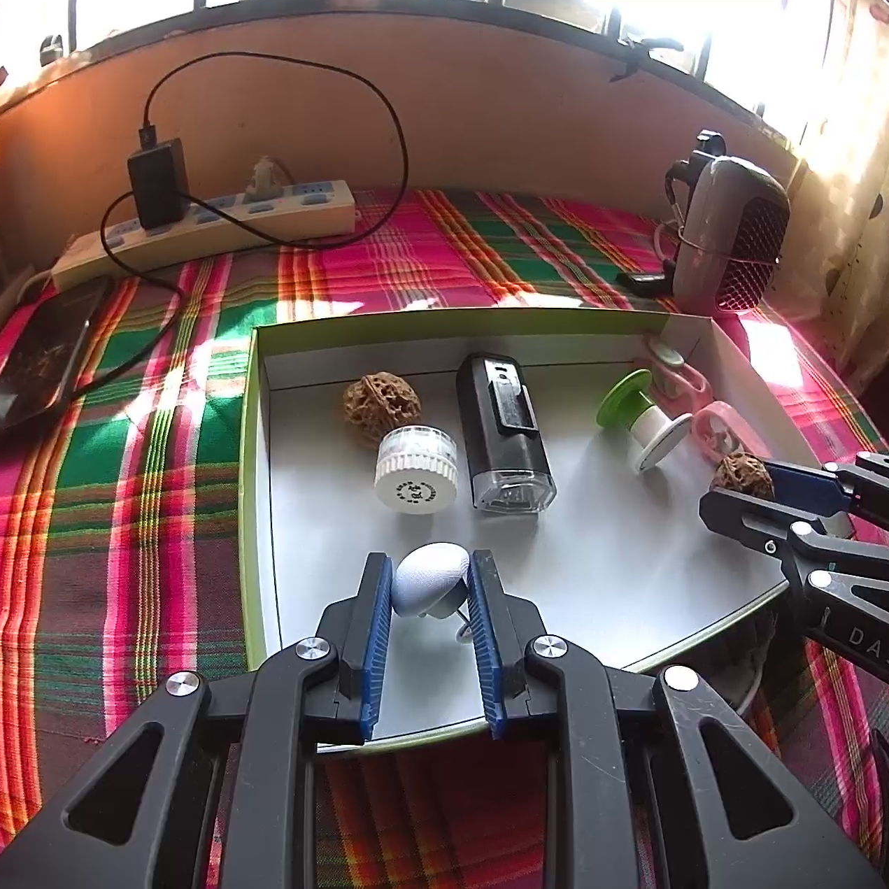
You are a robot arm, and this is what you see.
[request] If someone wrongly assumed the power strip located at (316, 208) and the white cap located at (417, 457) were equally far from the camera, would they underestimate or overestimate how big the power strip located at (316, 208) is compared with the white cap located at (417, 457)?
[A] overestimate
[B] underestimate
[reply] B
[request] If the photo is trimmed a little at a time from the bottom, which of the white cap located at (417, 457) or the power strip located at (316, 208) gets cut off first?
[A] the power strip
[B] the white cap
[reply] B
